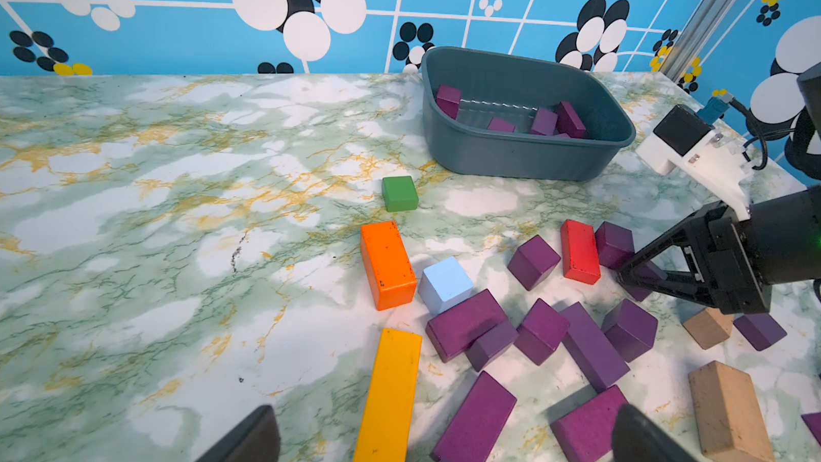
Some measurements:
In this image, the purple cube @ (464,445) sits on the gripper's right.
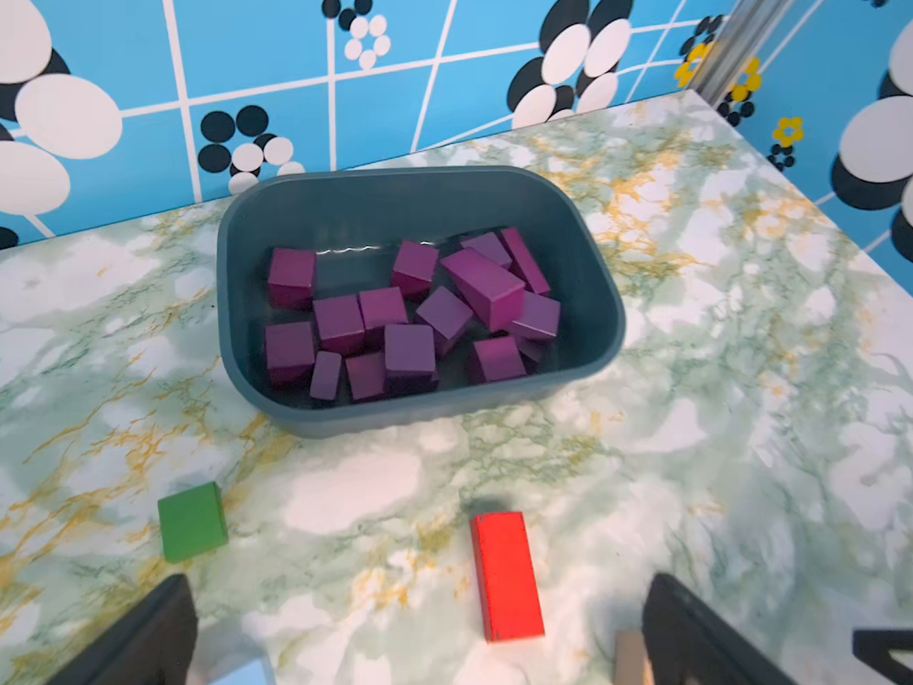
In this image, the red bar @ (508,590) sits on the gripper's right.
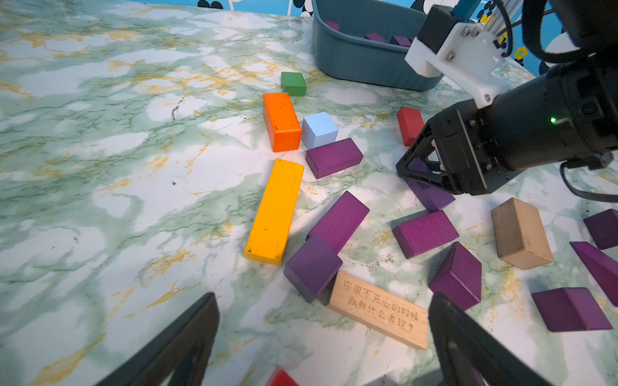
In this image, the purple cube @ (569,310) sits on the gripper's right.
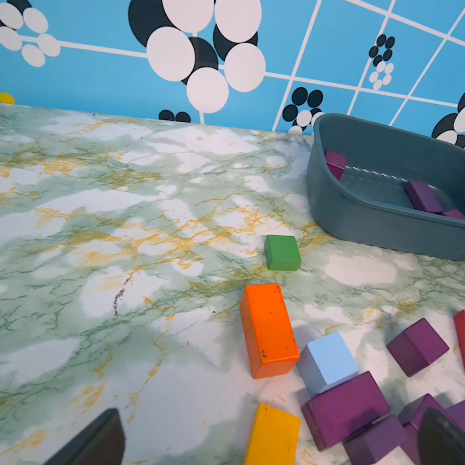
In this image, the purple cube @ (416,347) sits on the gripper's right.
